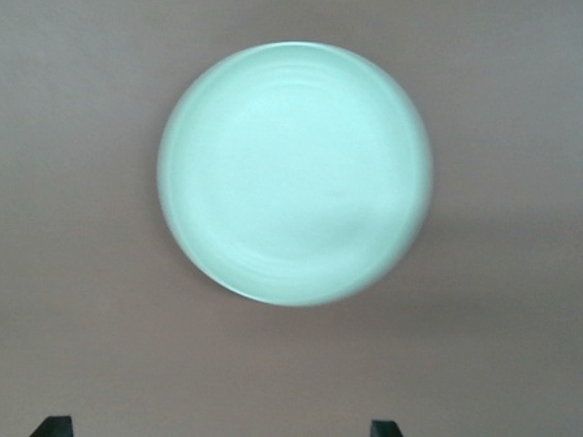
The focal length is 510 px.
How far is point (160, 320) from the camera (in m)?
0.491
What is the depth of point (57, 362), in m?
0.501
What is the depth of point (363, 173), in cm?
45.4
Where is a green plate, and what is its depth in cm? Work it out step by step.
Location: (296, 172)
Edge pixels: (295, 42), (295, 306)
Apparent size = 306 - 42 = 264 px
True size ~ 23.2 cm
Distance = focal length * true size / apparent size = 510 * 23.2 / 264 = 44.8 cm
